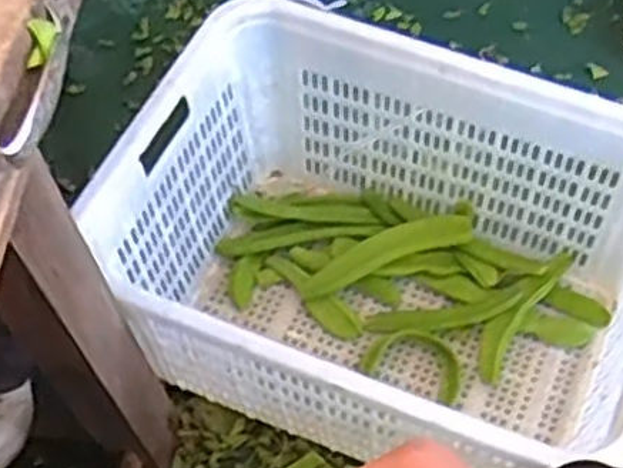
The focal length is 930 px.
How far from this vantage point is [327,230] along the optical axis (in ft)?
4.215

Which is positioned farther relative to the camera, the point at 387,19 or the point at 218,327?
the point at 387,19

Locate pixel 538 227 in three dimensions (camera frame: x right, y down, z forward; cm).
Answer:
(30.1, -0.9, 122.8)

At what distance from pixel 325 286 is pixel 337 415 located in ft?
0.959

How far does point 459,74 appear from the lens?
1102 millimetres

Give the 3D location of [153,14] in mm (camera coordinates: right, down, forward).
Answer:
(-261, -360, 1608)

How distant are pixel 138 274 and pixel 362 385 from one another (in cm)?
36.0

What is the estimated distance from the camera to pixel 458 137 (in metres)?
1.169

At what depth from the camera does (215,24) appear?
3.719ft

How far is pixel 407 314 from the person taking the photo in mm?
1211

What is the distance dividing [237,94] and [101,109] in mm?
396

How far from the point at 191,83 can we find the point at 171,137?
70 millimetres

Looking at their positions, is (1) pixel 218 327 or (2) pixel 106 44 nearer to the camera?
(1) pixel 218 327

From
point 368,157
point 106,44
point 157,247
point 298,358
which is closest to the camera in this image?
point 298,358

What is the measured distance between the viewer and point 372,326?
1.210 metres

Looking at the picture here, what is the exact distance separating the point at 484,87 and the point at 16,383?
0.649 metres

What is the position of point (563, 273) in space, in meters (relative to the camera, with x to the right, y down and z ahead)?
(0.338, 0.052, 1.229)

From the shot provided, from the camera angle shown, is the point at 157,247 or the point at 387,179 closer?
the point at 157,247

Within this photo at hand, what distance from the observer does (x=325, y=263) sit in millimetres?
1261

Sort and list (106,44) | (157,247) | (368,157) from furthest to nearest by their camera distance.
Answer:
(106,44)
(368,157)
(157,247)

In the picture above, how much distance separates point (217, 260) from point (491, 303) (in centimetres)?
37.2

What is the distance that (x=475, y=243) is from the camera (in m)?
1.228

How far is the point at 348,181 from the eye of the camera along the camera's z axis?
1.330 meters
